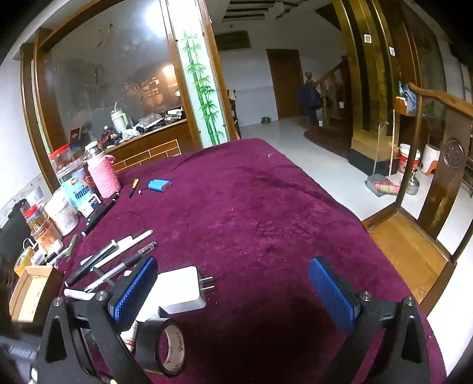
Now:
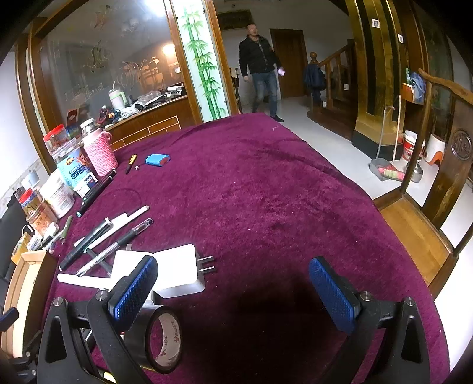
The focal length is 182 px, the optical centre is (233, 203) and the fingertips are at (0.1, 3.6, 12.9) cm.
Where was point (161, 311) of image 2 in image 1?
[167, 324]
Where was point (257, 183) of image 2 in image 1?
[252, 209]
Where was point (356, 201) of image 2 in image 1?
[343, 223]
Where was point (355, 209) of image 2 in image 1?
[343, 230]
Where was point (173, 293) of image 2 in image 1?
[177, 309]
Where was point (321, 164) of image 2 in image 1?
[312, 190]
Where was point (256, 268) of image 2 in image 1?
[252, 287]
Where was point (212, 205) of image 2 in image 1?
[211, 230]
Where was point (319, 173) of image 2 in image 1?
[310, 198]
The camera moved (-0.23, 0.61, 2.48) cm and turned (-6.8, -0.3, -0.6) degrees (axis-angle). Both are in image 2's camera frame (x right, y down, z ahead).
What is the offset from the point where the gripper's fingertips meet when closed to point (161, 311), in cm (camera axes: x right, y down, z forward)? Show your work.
Match in image 1: (167, 324)
Lens distortion: too large to triangulate
Estimated depth ≈ 10.7 cm
Right of the camera ≈ -5.2 cm
Down from the camera ≈ 7.8 cm
Offset = (right, down, depth) − fingertips = (-5.2, 7.8, 10.7) − (0.1, 3.6, 12.9) = (-5.3, 4.2, -2.2) cm
Would closing now pinch that exact spot? no
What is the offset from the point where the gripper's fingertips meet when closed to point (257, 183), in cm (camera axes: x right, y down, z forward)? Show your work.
Match in image 1: (252, 209)
Lens distortion: small
Corrected for the turn = (252, 209) rotated by (6.8, 0.3, 0.6) degrees = (253, 188)
Disparity in y = 188 − 183 = 5 px, too small to triangulate
Estimated depth ≈ 27.1 cm
Right of the camera = (x − centre x) × depth ÷ focal length = (257 − 233) × 27.1 ÷ 182 = 3.6 cm
Down from the camera = (y − centre y) × depth ÷ focal length = (183 − 203) × 27.1 ÷ 182 = -3.0 cm
Offset = (right, down, depth) − fingertips = (3.6, -3.0, 27.1) − (0.1, 3.6, 12.9) = (3.5, -6.6, 14.2) cm
Would closing now pinch that exact spot? no
